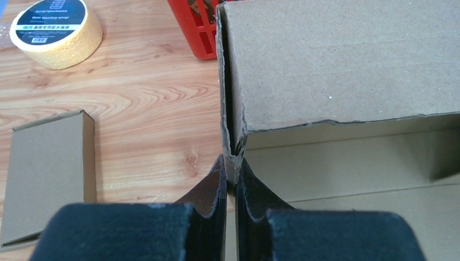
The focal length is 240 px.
Given the box at pixel (339, 69) and the cardboard at pixel (51, 178), the object closer to the gripper's fingertips is the box.
Which way the tape roll at pixel (56, 29) moves to reach the box at pixel (339, 69), left or right in the image: right.
Camera depth of the tape roll at pixel (56, 29) relative to the box at pixel (339, 69): farther.
In this shot, the vertical image direction of the tape roll at pixel (56, 29) with respect to the cardboard at pixel (51, 178) is up.
